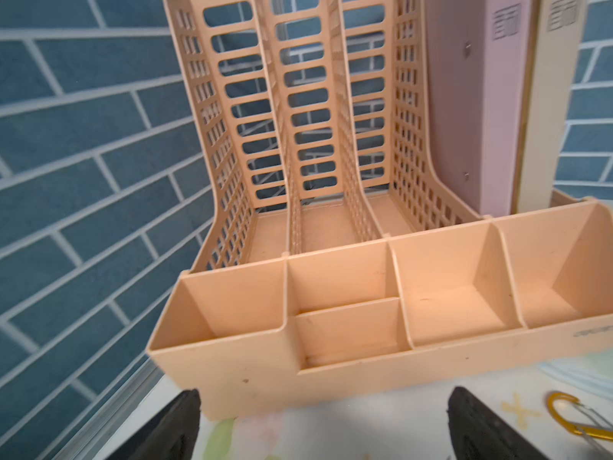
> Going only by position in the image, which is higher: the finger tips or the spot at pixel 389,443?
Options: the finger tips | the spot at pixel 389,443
the finger tips
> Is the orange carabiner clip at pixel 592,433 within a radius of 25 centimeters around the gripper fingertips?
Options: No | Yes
Yes
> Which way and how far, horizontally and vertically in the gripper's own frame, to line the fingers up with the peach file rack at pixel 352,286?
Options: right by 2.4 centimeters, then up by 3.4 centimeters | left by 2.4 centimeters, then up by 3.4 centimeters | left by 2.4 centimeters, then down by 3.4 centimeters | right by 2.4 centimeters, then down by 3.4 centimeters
right by 2.4 centimeters, then down by 3.4 centimeters
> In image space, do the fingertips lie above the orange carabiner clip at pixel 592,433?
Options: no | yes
yes
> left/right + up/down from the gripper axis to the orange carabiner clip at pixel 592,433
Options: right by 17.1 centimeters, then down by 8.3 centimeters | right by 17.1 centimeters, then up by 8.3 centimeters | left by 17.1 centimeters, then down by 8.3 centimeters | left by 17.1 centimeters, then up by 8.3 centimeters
right by 17.1 centimeters, then down by 8.3 centimeters
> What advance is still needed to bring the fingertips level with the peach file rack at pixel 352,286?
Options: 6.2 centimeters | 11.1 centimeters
11.1 centimeters
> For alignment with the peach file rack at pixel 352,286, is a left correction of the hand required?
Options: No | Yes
No
